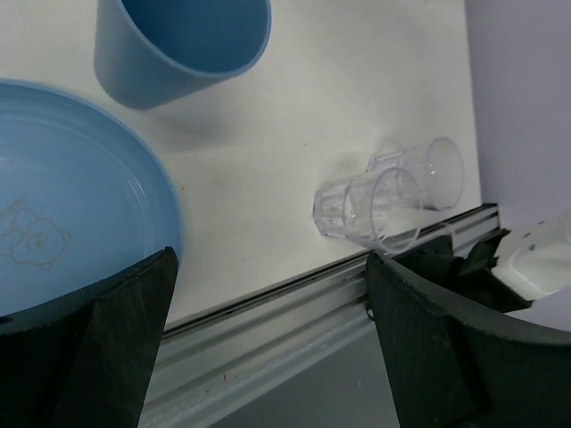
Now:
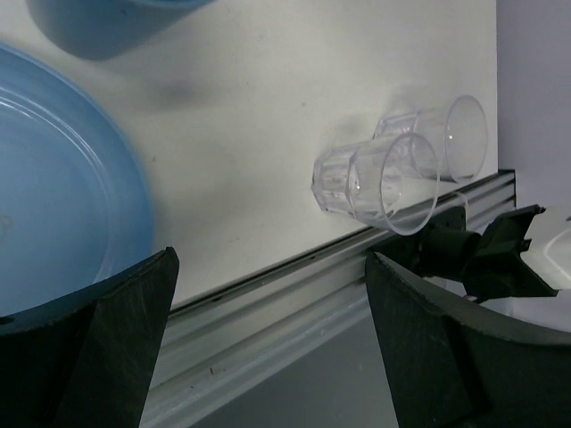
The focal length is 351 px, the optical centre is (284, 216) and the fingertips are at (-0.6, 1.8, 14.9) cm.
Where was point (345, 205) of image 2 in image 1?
[342, 230]
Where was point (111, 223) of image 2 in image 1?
[147, 239]
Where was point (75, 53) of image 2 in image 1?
[126, 104]
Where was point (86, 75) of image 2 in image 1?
[134, 120]
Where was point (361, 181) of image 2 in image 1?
[356, 210]
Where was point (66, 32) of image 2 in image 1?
[121, 88]
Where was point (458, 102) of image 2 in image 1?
[435, 142]
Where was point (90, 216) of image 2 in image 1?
[132, 234]
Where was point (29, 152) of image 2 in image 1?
[87, 180]
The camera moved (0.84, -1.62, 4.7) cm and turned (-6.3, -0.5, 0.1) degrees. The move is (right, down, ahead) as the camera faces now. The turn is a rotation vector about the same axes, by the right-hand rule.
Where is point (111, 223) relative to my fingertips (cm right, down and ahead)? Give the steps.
Same point in image 1: (147, 239)
Lens distortion: small
Corrected for the turn = (147, 239) rotated by (6.3, 0.5, -0.1) degrees = (151, 201)
Shift in x = 151 - 111 = 40 px
Pixels from centre = 151 - 284 = -133 px
Depth = (focal length * move right - pixels from centre * move ahead) / shift = (351 * 0.84 - (-133) * 4.7) / 40 = (294.84 - (-625.1)) / 40 = 919.94 / 40 = 23.0 cm
Right of the camera: about -11.5 cm
Down from the camera: about 0.5 cm
Offset = (right, down, depth) - fingertips = (-11.5, 0.5, 23.0) - (-0.6, 1.8, 14.9) = (-10.9, -1.3, 8.1) cm
Between the fingers? no
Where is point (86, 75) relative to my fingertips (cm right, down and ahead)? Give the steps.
Same point in image 1: (134, 120)
Lens distortion: small
Corrected for the turn = (134, 120) rotated by (6.3, 0.5, -0.1) degrees = (132, 78)
Shift in x = 132 - 86 = 46 px
Pixels from centre = 132 - 284 = -152 px
Depth = (focal length * move right - pixels from centre * move ahead) / shift = (351 * 0.84 - (-152) * 4.7) / 46 = (294.84 - (-714.4)) / 46 = 1009.24 / 46 = 21.9 cm
Right of the camera: about -12.5 cm
Down from the camera: about -9.0 cm
Offset = (right, down, depth) - fingertips = (-12.5, -9.0, 21.9) - (-0.6, 1.8, 14.9) = (-11.9, -10.8, 7.0) cm
Between the fingers? no
